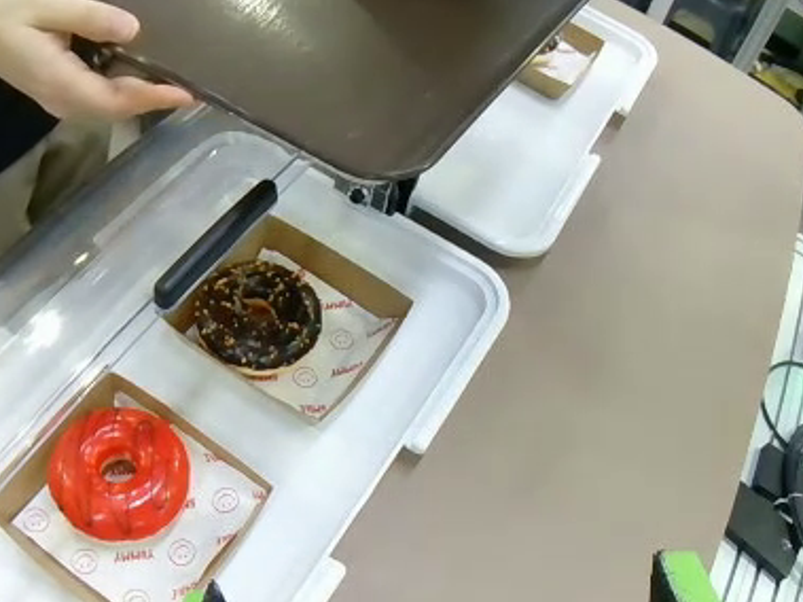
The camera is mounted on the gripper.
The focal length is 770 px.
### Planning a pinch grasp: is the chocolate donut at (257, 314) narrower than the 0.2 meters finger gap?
yes

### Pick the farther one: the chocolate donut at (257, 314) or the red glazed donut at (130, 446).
the chocolate donut

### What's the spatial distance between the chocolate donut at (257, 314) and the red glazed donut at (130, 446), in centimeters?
~14 centimeters

